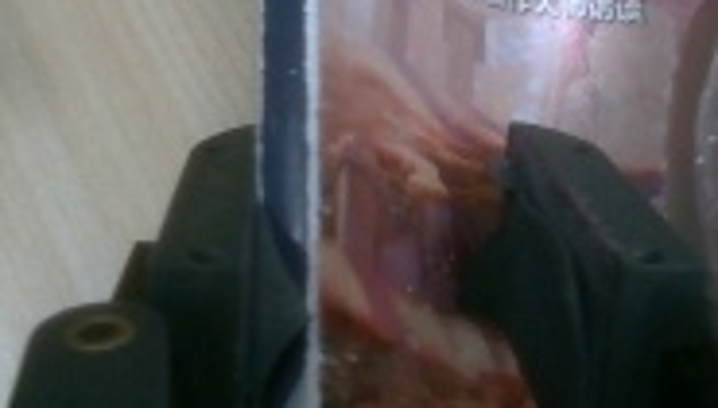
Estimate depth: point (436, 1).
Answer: 4.4 in.
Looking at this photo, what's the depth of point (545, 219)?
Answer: 3.5 in.
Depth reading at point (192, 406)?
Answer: 2.9 in.
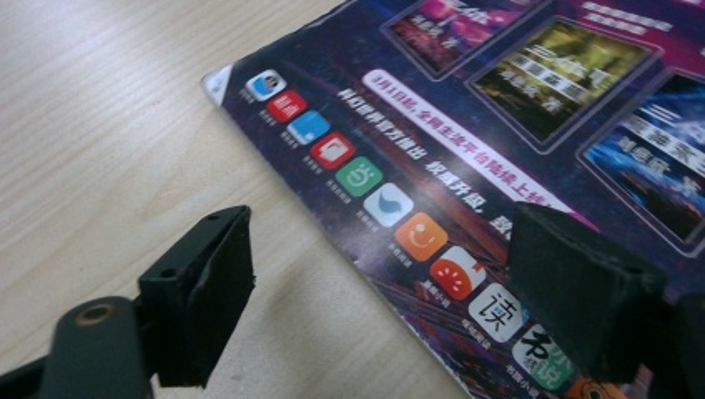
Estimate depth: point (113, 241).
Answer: 5.2 in.
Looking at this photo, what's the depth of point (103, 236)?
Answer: 5.2 in.
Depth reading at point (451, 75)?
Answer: 5.5 in.
